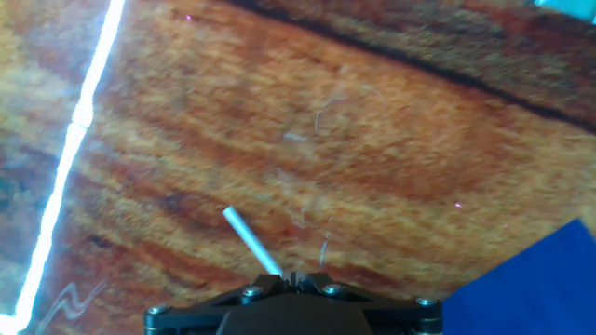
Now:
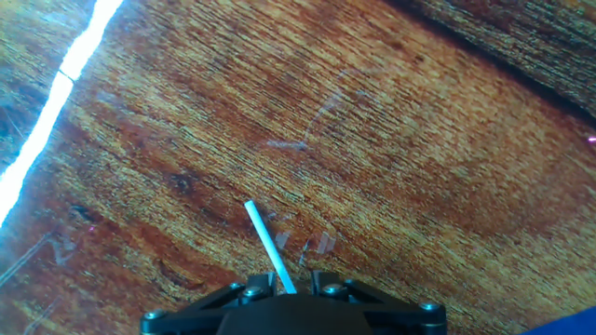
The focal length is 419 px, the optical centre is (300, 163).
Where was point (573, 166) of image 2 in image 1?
[486, 129]
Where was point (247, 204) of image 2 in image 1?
[226, 211]
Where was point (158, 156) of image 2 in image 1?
[148, 185]
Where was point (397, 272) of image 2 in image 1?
[362, 244]
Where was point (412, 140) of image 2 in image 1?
[348, 133]
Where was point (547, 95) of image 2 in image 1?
[448, 75]
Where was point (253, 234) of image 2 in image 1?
[237, 234]
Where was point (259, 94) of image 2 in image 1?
[217, 119]
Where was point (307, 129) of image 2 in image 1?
[263, 140]
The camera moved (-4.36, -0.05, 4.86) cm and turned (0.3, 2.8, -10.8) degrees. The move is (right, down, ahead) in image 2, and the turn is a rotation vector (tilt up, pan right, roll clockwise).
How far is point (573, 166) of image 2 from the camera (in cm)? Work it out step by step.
Same point in image 1: (486, 129)
Lens distortion: small
Corrected for the turn = (486, 129) rotated by (-0.3, -2.8, 10.8) degrees = (465, 165)
Disparity in x = 465 - 573 = -108 px
Pixels from centre = 465 - 300 = 165 px
Depth = (focal length * move right - pixels from centre * move ahead) / disparity = (419 * (-4.36) - 165 * 4.86) / (-108) = (-1826.84 - 801.9) / (-108) = -2628.74 / (-108) = 24.3 cm
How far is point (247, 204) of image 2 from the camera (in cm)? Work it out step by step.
Same point in image 1: (226, 211)
Lens distortion: small
Corrected for the turn = (226, 211) rotated by (-0.3, -2.8, 10.8) degrees = (197, 197)
Disparity in x = 197 - 247 = -50 px
Pixels from centre = 197 - 300 = -103 px
Depth = (focal length * move right - pixels from centre * move ahead) / disparity = (419 * (-4.36) - (-103) * 4.86) / (-50) = (-1826.84 - (-500.58)) / (-50) = -1326.26 / (-50) = 26.5 cm
